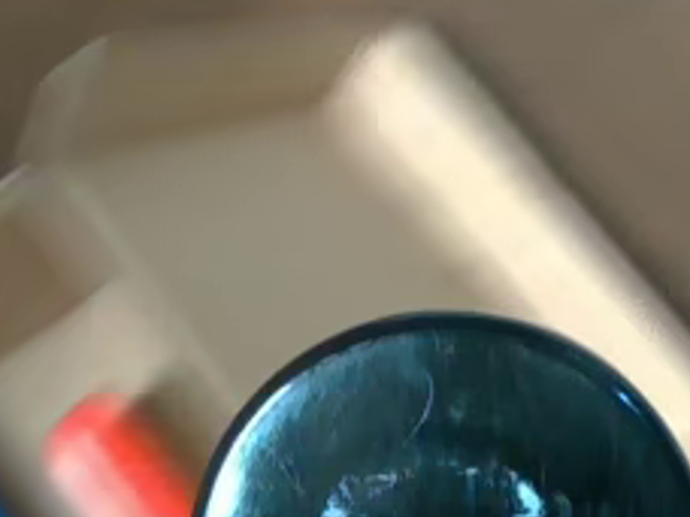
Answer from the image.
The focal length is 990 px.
(1) Compute the norm of the vector from point (379, 352) to point (615, 458). In inches, please.
Solution: 0.8 inches
(2) If I'm looking through this camera, how far away is point (567, 488), in inches?
Solution: 3.1 inches
(3) Taking 2 inches as the threshold, is point (289, 482) beyond it from the camera?
Solution: yes
(4) Report the depth value at point (379, 352). In inches, please.
Solution: 3.3 inches
